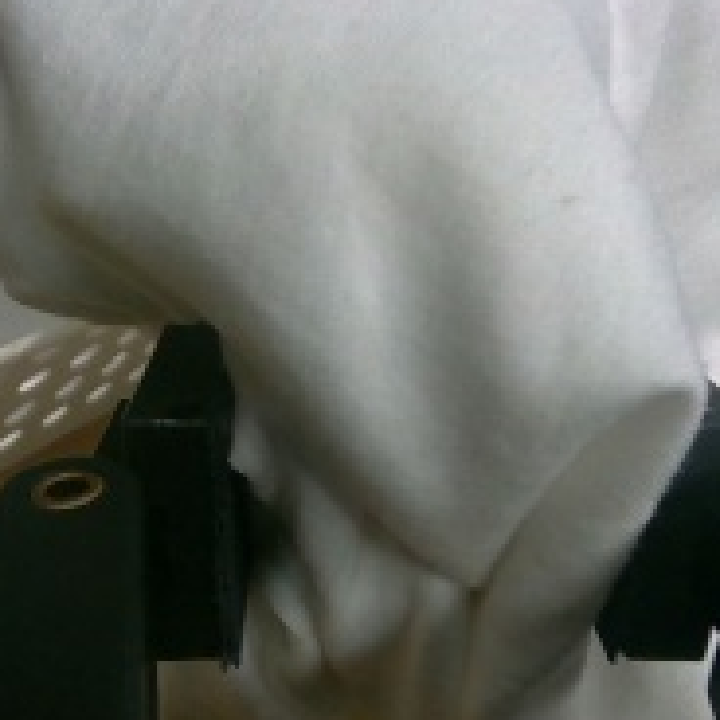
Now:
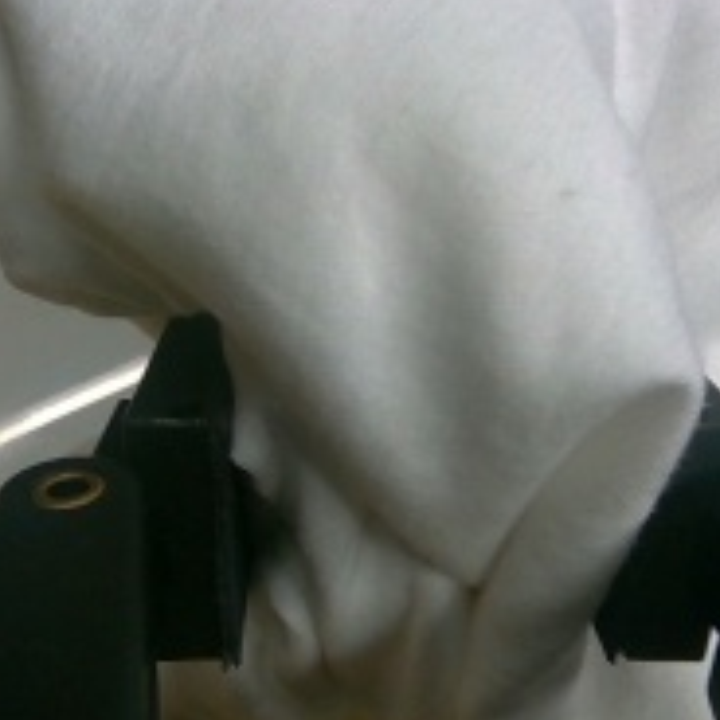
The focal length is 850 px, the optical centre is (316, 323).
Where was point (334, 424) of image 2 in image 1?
moved
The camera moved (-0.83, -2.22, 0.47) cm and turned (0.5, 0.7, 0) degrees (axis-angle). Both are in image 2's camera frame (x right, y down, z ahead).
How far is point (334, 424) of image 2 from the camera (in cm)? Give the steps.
Same point in image 1: it moved, so can't triangulate
Depth by eye ≈ 7.8 cm
